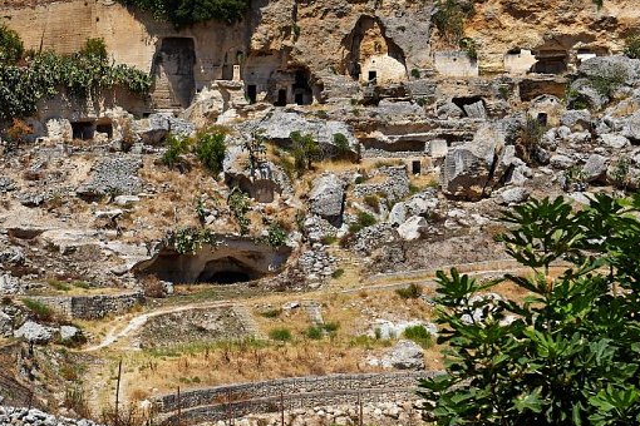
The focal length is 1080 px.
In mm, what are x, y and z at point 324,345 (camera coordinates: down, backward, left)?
(2769, -22676, -72)

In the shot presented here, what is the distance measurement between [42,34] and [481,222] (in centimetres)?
2045

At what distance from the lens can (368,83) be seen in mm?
40122

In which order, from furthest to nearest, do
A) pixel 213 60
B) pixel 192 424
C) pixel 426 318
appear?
pixel 213 60
pixel 426 318
pixel 192 424

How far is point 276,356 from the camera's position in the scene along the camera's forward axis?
21352 mm

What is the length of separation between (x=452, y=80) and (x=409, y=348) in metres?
19.7

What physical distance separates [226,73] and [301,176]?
11008mm

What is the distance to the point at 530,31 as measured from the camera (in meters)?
43.2

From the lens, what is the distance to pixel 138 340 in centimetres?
2170

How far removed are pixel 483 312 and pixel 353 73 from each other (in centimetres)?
3815

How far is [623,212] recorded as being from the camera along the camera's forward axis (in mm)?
6631

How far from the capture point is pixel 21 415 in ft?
39.3

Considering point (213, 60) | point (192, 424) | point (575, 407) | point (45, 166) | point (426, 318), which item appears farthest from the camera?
point (213, 60)

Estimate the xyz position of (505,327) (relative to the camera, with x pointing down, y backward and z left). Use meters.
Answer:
(0.57, -5.45, -0.90)

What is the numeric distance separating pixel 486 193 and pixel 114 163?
10876 millimetres

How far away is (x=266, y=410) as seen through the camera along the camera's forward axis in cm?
1798

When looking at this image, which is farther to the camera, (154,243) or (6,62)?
(6,62)

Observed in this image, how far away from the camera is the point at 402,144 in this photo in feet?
117

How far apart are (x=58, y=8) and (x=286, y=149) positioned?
13.9m

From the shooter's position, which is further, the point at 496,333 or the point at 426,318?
the point at 426,318

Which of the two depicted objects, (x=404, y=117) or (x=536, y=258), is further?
(x=404, y=117)

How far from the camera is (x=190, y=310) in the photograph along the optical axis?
78.3ft

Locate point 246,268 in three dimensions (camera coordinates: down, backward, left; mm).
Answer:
(1581, -30475, 2089)
